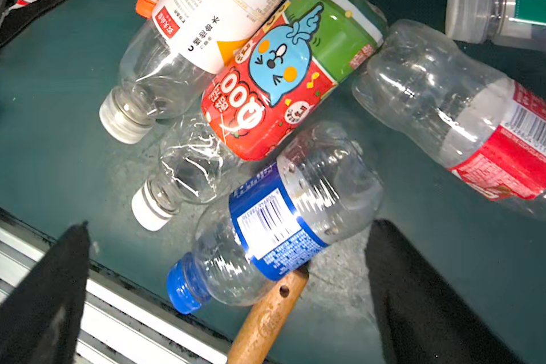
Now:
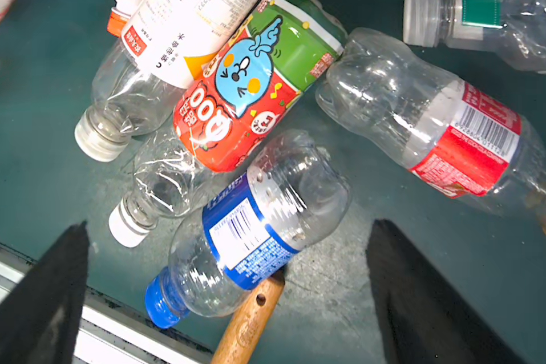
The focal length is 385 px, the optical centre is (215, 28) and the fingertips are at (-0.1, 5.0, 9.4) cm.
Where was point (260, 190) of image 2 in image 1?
[292, 181]
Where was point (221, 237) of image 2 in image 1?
[249, 226]
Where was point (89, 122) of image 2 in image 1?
[114, 103]
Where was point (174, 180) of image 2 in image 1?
[201, 165]
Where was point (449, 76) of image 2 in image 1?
[497, 74]
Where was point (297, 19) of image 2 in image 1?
[339, 7]
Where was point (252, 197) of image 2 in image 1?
[283, 188]
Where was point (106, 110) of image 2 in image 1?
[133, 92]
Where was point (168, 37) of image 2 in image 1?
[201, 20]
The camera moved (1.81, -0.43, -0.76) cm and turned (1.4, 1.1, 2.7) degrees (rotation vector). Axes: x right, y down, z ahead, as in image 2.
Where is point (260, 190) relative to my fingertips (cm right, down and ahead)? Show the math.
Match in image 1: (292, 181)
Lens distortion: small
With the camera's turn undone = (292, 181) rotated by (-1.4, -1.1, -2.7) degrees = (292, 188)
Shift in x = 292 − 260 = 32 px
Pixels from centre = 292 − 215 = 77 px
Depth = (focal length × move right − pixels from centre × move ahead) ÷ shift = (385 × 1.81 − 77 × (-0.76)) ÷ 32 = (696.85 − (-58.52)) ÷ 32 = 755.37 ÷ 32 = 23.6 cm
Right of the camera ≈ 2.7 cm
Down from the camera ≈ 9.3 cm
From the fingertips = (right, down, depth) − fingertips = (2.7, 9.3, 23.6) − (-0.1, 5.0, 9.4) = (2.8, 4.3, 14.2) cm
Between the fingers? no
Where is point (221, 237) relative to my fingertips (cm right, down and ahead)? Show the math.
Match in image 1: (249, 226)
Lens distortion: small
With the camera's turn undone = (249, 226) rotated by (-1.4, -1.1, -2.7) degrees = (252, 236)
Shift in x = 252 − 221 = 31 px
Pixels from centre = 252 − 215 = 37 px
Depth = (focal length × move right − pixels from centre × move ahead) ÷ shift = (385 × 1.81 − 37 × (-0.76)) ÷ 31 = (696.85 − (-28.12)) ÷ 31 = 724.97 ÷ 31 = 23.4 cm
Right of the camera ≈ 0.3 cm
Down from the camera ≈ 11.9 cm
From the fingertips = (right, down, depth) − fingertips = (0.3, 11.9, 23.4) − (-0.1, 5.0, 9.4) = (0.4, 6.9, 14.0) cm
Between the fingers? no
